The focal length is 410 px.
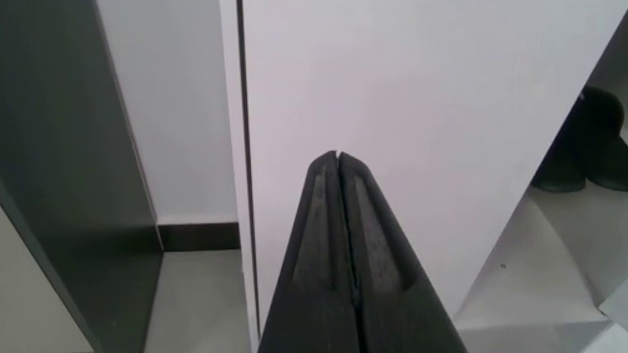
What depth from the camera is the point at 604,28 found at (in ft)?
0.878

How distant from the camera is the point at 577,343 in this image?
58.2 centimetres

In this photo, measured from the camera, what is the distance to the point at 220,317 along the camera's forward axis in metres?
0.631

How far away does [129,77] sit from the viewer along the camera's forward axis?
0.510 meters

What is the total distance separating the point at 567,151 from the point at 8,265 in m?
0.554

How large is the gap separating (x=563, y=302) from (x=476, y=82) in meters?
0.424

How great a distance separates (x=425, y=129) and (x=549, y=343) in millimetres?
457

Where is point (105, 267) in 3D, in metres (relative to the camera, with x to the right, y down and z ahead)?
(-0.241, 0.105, 0.459)

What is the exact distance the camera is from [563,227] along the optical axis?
2.030ft

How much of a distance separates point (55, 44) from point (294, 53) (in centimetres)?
25.1

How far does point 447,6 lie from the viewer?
0.803ft

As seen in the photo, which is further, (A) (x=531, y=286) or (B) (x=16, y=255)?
(A) (x=531, y=286)

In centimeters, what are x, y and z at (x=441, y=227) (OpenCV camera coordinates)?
(11.7, 4.7, 37.7)

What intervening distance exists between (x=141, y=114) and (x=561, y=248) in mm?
636

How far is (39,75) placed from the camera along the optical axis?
335 mm

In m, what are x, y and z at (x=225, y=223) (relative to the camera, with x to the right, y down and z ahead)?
(-0.153, 0.082, 0.694)

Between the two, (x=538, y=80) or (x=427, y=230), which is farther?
(x=427, y=230)

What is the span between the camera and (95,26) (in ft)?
1.460

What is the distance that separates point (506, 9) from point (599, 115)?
1.053 ft

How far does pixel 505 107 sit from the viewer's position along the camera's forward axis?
0.978 ft

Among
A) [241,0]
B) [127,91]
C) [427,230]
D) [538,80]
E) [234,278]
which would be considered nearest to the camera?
[241,0]

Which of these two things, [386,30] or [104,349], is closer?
[386,30]

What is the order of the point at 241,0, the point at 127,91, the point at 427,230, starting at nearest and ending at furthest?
the point at 241,0 → the point at 427,230 → the point at 127,91
